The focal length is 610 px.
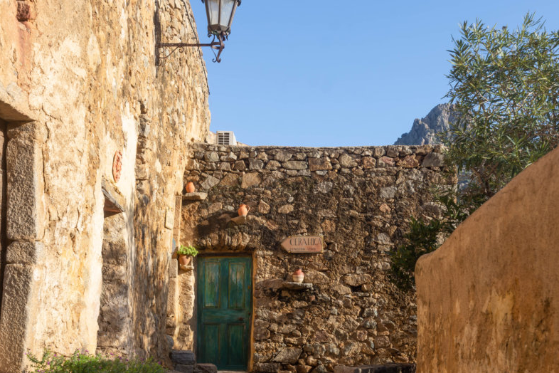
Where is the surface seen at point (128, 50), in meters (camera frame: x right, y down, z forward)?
(-1.32, -1.19, 5.31)

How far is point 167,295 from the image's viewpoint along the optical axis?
7.49 meters

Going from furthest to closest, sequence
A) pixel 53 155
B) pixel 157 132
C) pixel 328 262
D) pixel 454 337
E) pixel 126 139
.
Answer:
pixel 328 262 → pixel 157 132 → pixel 126 139 → pixel 53 155 → pixel 454 337

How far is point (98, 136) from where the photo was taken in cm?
436

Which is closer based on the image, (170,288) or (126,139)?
(126,139)

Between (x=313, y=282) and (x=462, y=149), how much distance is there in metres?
2.98

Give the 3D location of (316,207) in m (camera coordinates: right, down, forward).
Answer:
(0.51, 0.29, 8.58)

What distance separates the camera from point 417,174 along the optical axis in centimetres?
869

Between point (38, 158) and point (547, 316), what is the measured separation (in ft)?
8.56

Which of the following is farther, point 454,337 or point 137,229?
point 137,229

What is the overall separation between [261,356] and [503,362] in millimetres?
6512

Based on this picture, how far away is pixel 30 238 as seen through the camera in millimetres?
3193

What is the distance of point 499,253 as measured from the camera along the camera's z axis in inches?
82.3

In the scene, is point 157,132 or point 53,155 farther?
point 157,132

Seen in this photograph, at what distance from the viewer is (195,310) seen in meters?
8.47

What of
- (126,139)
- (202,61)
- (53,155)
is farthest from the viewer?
(202,61)

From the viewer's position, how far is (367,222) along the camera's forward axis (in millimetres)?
8571

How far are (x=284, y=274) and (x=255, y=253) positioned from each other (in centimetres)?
49

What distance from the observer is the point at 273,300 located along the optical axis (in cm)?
834

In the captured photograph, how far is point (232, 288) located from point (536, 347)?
703 centimetres

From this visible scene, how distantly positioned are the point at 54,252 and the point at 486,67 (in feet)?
15.4

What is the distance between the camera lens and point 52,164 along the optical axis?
3.43 metres

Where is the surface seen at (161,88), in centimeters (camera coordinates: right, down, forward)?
(-133, -110, 687)
